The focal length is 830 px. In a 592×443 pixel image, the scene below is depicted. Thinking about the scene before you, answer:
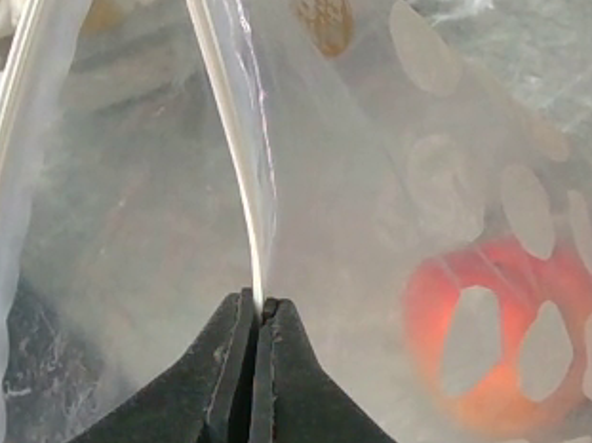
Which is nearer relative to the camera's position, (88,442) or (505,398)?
(88,442)

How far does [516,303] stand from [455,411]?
1.73 inches

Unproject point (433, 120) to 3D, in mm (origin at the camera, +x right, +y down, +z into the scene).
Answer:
(35, -26, 208)

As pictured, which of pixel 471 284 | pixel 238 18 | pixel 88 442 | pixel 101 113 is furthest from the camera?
pixel 471 284

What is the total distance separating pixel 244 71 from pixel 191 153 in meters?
0.037

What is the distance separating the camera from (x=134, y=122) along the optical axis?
176 millimetres

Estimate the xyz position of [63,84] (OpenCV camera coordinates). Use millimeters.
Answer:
(-48, -28, 169)

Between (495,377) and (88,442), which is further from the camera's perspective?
(495,377)

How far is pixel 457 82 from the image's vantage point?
22.5 centimetres

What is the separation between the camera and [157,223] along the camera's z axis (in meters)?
0.181

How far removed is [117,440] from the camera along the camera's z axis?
0.268ft

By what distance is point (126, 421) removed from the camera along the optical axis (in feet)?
0.289

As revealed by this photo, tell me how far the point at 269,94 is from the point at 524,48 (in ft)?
0.838

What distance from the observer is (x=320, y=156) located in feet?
0.538

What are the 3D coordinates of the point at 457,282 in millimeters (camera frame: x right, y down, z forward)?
(39, 15, 202)

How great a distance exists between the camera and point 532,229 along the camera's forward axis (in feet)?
0.794

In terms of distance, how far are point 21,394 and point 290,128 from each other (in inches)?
3.03

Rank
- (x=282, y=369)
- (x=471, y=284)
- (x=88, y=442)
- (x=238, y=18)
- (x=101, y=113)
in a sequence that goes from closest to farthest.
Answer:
(x=88, y=442) < (x=282, y=369) < (x=238, y=18) < (x=101, y=113) < (x=471, y=284)

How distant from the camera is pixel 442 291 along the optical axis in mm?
196

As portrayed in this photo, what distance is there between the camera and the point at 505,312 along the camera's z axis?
0.219 meters

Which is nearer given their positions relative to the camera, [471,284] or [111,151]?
[111,151]

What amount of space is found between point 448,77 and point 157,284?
9.7 centimetres

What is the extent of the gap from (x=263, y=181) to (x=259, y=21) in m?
0.034
